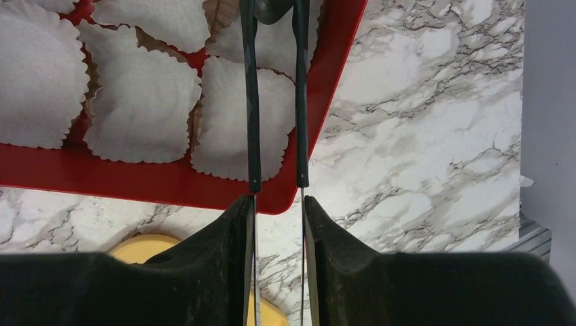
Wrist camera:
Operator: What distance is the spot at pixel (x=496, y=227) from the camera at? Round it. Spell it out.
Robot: Fifteen inches
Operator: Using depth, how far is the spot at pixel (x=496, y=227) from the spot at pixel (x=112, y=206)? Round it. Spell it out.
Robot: Eighteen inches
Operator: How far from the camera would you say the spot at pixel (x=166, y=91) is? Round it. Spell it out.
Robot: Eight inches
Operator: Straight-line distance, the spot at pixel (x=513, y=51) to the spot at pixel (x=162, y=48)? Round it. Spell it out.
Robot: Twelve inches
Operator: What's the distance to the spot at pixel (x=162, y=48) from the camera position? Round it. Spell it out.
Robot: Seven inches
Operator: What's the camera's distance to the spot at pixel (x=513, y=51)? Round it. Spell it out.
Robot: Ten inches
